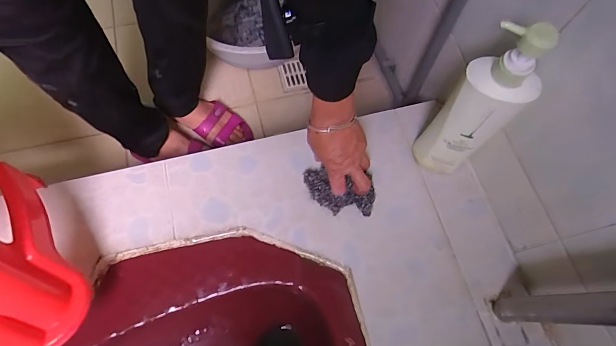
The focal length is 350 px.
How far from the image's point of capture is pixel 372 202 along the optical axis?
533 millimetres

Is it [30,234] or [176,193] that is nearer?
[30,234]

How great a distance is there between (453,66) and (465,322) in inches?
15.12

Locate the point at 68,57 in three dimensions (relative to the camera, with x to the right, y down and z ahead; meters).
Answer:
(-0.298, -0.144, 0.437)

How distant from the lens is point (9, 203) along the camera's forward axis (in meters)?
0.422

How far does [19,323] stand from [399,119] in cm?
56.4

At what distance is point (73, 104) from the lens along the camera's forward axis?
0.497 m

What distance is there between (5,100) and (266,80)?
0.597 m

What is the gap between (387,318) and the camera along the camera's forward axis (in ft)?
1.634

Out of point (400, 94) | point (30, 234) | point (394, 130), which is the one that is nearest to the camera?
point (30, 234)

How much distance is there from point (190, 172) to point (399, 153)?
33.6cm

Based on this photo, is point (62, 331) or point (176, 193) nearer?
point (62, 331)

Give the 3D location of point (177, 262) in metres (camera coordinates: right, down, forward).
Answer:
(-0.195, 0.134, 0.523)

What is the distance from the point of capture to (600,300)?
1.117 feet

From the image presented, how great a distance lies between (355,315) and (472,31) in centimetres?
43.6

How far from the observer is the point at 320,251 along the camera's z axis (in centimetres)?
52.1

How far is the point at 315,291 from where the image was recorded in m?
0.512

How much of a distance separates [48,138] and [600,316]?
0.989 meters

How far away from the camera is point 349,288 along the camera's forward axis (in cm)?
51.0

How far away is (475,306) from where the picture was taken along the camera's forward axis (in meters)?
0.508

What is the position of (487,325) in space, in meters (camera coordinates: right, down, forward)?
(0.254, 0.216, 0.498)

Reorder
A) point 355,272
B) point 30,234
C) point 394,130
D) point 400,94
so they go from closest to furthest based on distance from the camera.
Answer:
point 30,234 → point 355,272 → point 394,130 → point 400,94

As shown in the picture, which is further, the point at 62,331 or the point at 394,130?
the point at 394,130
